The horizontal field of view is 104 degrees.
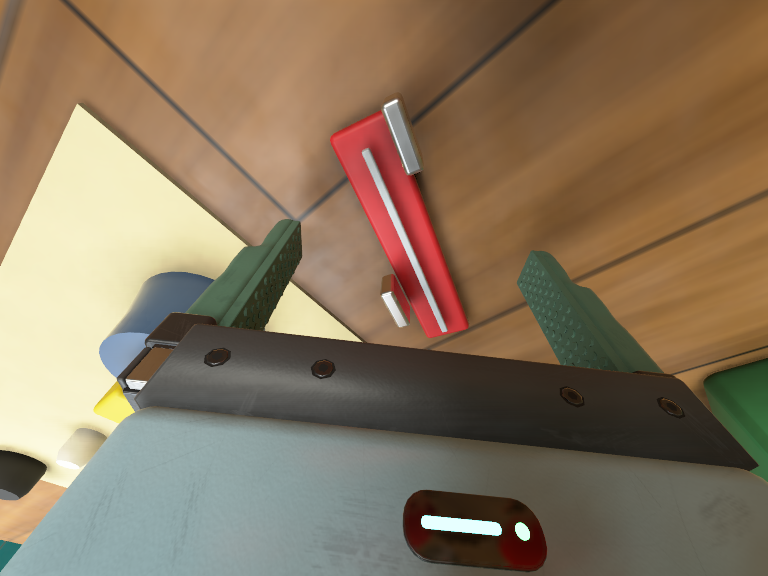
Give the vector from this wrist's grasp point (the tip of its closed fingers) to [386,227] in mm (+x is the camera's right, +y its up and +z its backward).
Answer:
(-13, 14, -8)

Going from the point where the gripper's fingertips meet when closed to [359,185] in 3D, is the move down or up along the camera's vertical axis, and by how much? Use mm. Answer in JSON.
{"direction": "up", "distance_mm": 32}

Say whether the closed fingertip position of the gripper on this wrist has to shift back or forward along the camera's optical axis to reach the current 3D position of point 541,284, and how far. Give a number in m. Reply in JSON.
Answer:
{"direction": "back", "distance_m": 0.019}

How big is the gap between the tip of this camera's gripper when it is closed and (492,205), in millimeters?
49

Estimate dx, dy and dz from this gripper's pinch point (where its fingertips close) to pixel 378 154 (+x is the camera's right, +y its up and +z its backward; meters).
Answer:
(-0.017, 0.043, 0.014)

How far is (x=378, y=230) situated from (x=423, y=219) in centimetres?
2.4

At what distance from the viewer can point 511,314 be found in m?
0.202

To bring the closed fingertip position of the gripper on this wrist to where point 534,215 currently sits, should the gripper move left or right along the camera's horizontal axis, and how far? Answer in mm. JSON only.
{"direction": "right", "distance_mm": 64}

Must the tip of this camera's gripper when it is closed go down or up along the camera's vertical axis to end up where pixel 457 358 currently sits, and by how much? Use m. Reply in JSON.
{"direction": "down", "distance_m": 0.033}

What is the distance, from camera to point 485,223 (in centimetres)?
16.3

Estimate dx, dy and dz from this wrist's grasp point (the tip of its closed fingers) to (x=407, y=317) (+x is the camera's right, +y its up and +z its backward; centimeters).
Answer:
(-0.1, -3.4, -2.3)

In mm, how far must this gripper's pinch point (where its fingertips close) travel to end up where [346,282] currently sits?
59

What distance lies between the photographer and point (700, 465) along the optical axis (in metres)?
0.053

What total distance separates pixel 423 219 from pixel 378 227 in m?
0.024

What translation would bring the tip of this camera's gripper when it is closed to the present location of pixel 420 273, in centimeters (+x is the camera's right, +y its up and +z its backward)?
(0.6, -0.9, -1.8)

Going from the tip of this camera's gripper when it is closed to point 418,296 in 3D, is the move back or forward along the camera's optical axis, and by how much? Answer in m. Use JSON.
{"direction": "forward", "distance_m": 0.036}

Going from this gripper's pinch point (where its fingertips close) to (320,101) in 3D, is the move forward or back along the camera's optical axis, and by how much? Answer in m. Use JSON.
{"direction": "back", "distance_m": 0.018}

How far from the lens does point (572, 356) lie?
0.354ft

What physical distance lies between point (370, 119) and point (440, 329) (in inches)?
5.18

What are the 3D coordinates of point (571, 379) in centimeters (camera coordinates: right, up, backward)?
(4.0, -2.0, -6.5)
